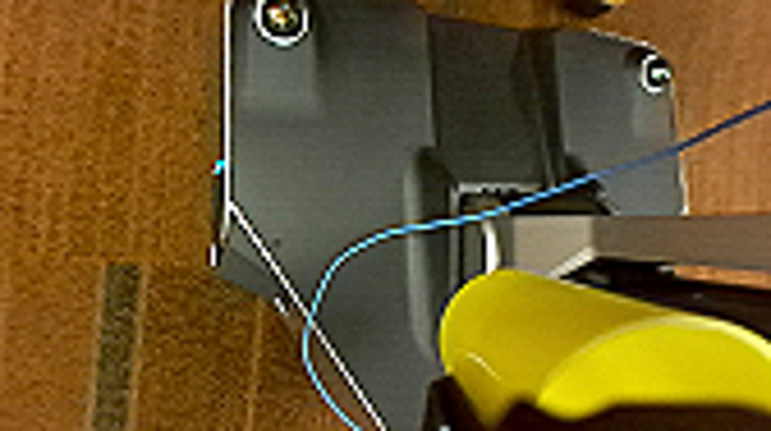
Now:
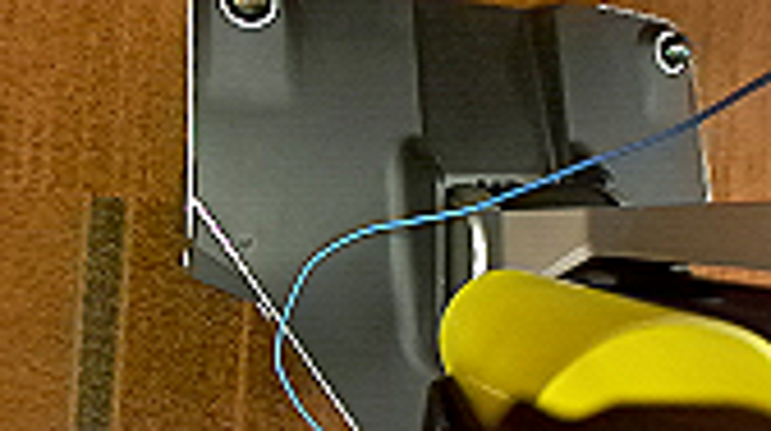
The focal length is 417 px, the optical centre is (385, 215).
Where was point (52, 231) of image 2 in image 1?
[70, 300]
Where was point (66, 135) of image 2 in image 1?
[83, 205]
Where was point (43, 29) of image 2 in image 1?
[62, 103]
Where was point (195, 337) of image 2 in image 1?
[205, 394]
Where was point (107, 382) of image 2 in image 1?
out of view
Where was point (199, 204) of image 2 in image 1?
moved
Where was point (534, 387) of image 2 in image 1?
on the gripper
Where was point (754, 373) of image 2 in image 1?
on the gripper
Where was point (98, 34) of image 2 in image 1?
[116, 107]
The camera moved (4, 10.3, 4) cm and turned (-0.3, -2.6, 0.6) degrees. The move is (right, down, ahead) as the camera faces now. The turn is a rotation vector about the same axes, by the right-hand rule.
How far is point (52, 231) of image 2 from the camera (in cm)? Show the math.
In image 1: (70, 300)
Lens distortion: small
Without the rotation = (70, 300) rotated by (0.3, 2.6, -0.6) degrees = (100, 298)
Disparity in y = 298 - 231 = 67 px
Pixels from centre = 298 - 215 = 83 px
Depth = (focal length · move down - pixels from centre · move ahead) / disparity = (417 · 10.3 - 83 · 4) / 67 = (4295.1 - 332) / 67 = 3963.1 / 67 = 59.2 cm
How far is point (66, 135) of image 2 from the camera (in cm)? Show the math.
In image 1: (83, 205)
Lens distortion: small
Without the rotation = (83, 205) rotated by (0.3, 2.6, -0.6) degrees = (111, 206)
Disparity in y = 206 - 135 = 71 px
Pixels from centre = 206 - 215 = -9 px
Depth = (focal length · move down - pixels from centre · move ahead) / disparity = (417 · 10.3 - (-9) · 4) / 71 = (4295.1 - (-36)) / 71 = 4331.1 / 71 = 61.0 cm
